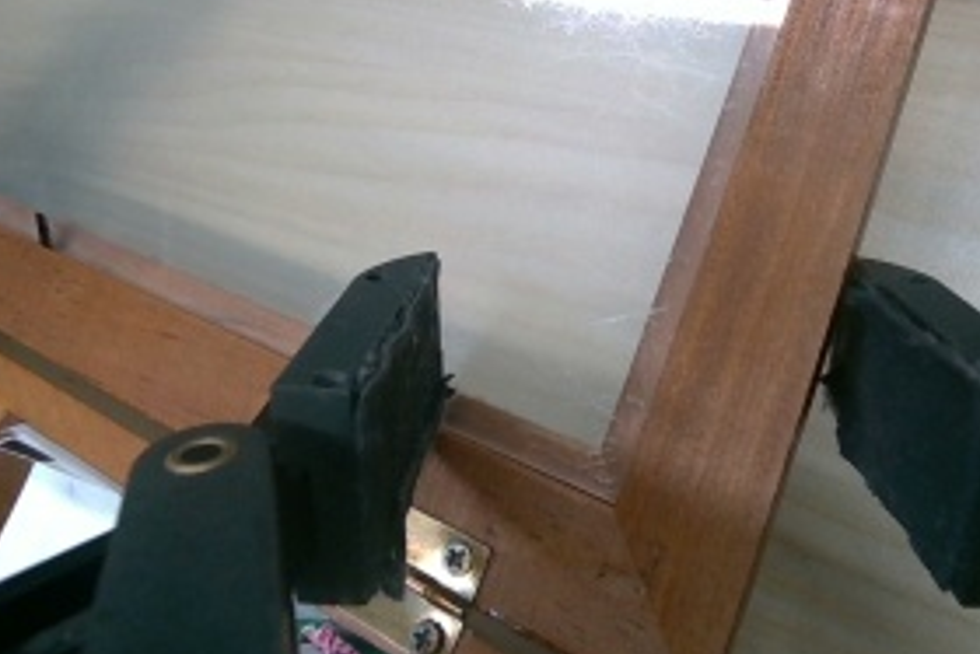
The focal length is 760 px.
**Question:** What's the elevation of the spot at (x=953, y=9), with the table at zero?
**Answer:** 0.0 centimeters

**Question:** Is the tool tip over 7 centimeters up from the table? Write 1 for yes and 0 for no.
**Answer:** 0

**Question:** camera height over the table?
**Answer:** 14.7 centimeters

